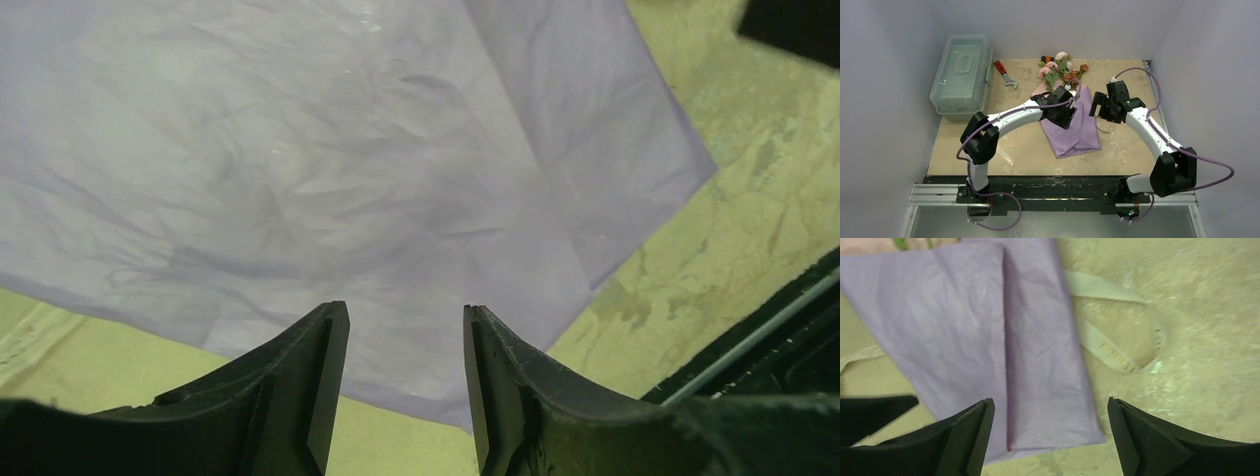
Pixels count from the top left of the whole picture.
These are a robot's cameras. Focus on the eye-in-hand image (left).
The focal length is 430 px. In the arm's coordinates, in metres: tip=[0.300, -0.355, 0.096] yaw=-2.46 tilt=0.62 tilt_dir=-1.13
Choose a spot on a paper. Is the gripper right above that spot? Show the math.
Paper: pixel (327, 178)
Where the gripper would land: (388, 264)
Error right in the picture ≈ -0.026 m
Error up in the picture ≈ 0.041 m
Picture right, in the arm's axes = (cos(yaw), sin(yaw)) = (cos(-2.46), sin(-2.46)) = (-0.777, -0.630)
Picture up, in the arm's axes = (-sin(yaw), cos(yaw)) = (0.630, -0.777)
Move = error right · picture right + error up · picture up = -0.026 · (-0.777, -0.630) + 0.041 · (0.630, -0.777) = (0.046, -0.015) m
Goal = tip + move = (0.300, -0.355) + (0.046, -0.015) = (0.346, -0.370) m
Length of the move = √(0.046² + (-0.015)²) = 0.048 m
Lined up (within 0.02 m)? 0.048 ≥ 0.02, so no
